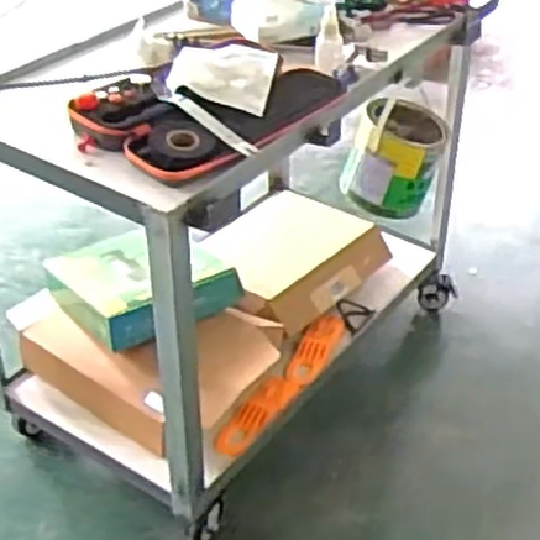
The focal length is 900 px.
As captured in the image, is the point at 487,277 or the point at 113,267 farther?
the point at 487,277

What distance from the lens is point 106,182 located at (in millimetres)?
1251

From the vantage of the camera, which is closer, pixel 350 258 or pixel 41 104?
pixel 41 104

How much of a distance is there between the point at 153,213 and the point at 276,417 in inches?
27.06

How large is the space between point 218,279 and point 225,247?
0.655 ft

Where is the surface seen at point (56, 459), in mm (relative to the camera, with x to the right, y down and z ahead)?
(-414, 367, 1765)

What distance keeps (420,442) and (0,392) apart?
82.8 centimetres

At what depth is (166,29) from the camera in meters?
1.56

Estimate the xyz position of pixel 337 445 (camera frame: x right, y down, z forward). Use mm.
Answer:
(136, 351, 1789)

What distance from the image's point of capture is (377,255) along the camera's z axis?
6.404ft

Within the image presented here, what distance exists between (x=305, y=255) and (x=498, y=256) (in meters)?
0.56

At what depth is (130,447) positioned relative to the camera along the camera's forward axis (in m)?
1.63

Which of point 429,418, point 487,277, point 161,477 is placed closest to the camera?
point 161,477

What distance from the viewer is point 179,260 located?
120.2 cm

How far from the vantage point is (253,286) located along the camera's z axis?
75.39 inches

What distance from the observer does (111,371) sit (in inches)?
63.77

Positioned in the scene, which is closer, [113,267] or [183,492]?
[183,492]

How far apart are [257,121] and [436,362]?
2.724 feet

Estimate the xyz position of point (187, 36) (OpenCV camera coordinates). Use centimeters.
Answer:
(-14.2, -40.2, 156.0)

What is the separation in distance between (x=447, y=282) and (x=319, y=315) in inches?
15.73

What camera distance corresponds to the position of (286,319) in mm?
1802

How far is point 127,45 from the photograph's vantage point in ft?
4.87

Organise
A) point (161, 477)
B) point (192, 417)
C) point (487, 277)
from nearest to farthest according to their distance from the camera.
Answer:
point (192, 417)
point (161, 477)
point (487, 277)
